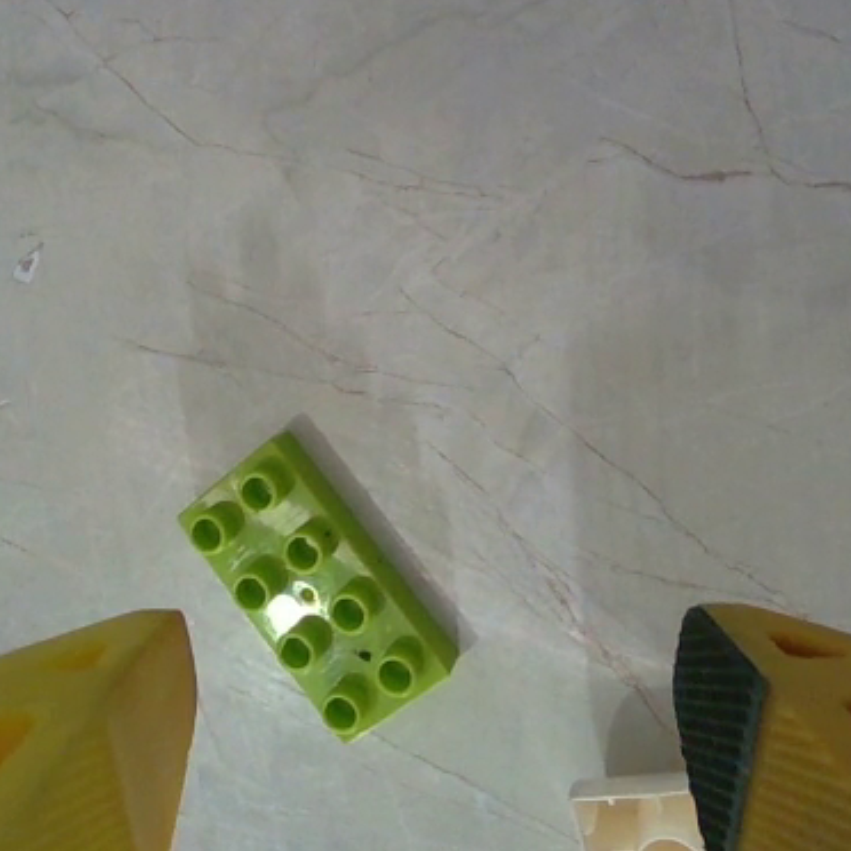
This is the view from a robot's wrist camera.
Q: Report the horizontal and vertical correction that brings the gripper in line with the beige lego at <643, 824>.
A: right: 4.1 centimetres, then down: 8.9 centimetres
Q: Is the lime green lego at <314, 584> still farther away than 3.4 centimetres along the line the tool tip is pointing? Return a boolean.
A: true
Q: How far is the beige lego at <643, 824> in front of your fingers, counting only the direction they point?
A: about 4.2 centimetres
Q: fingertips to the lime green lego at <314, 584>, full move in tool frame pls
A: left: 2.5 centimetres, then down: 6.5 centimetres, then forward: 8.2 centimetres
